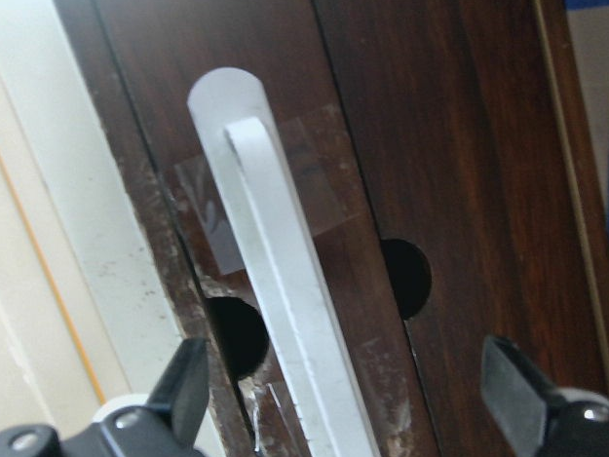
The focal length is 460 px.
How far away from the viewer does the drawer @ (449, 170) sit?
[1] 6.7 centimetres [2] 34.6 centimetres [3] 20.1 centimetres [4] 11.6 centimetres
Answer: 3
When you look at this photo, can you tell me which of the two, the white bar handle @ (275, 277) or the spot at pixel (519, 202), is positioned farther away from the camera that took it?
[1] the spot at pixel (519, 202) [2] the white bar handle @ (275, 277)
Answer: 1
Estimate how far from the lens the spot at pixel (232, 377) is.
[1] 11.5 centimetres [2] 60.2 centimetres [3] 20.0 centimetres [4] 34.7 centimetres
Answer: 3
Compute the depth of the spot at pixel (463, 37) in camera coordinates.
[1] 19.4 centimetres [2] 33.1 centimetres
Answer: 1
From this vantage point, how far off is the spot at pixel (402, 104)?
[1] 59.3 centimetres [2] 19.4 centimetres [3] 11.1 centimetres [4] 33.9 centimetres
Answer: 2
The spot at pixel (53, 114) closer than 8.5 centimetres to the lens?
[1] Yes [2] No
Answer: 2
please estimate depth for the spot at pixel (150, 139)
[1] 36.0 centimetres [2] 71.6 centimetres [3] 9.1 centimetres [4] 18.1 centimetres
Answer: 4
